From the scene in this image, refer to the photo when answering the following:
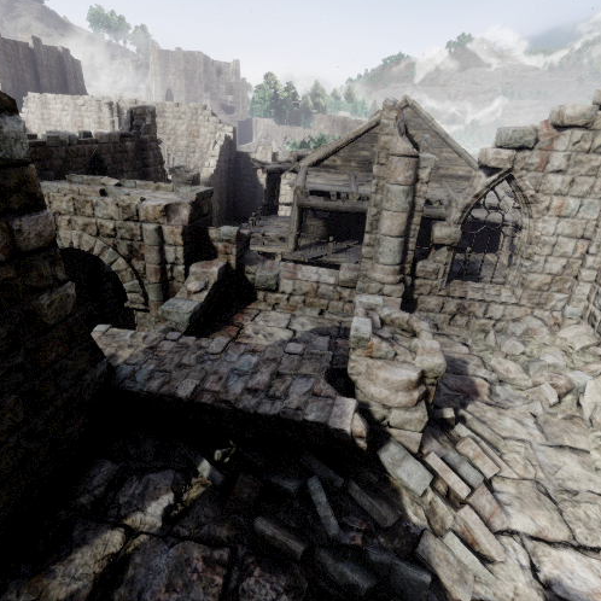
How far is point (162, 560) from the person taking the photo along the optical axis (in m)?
4.43

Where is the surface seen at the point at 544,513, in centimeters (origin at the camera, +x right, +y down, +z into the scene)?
(341, 297, 536)

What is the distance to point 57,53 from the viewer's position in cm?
3904

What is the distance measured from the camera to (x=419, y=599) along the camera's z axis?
406cm

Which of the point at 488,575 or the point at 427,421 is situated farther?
the point at 427,421

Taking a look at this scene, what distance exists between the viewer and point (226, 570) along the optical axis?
4.37 metres

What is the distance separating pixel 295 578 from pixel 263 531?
1.97ft

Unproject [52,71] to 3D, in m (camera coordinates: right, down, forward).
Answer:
(-24.70, -22.77, 38.62)

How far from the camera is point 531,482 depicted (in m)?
5.86

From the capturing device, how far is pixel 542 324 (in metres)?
9.83

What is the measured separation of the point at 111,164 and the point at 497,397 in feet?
53.0

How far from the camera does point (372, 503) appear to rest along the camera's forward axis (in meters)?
4.67

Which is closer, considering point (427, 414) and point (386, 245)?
point (427, 414)

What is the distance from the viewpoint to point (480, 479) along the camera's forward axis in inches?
216

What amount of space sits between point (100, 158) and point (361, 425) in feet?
49.9

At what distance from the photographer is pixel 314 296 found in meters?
11.0

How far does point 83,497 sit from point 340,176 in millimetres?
15209

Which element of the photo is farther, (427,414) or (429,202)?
(429,202)

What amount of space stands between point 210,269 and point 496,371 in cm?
716

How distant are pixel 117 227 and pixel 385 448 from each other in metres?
8.44

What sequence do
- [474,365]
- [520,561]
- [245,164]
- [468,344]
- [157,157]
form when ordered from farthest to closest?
[245,164]
[157,157]
[468,344]
[474,365]
[520,561]

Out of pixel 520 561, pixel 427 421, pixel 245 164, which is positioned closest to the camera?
pixel 520 561

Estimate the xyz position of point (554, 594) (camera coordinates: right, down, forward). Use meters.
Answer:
(2.90, 3.35, 4.38)
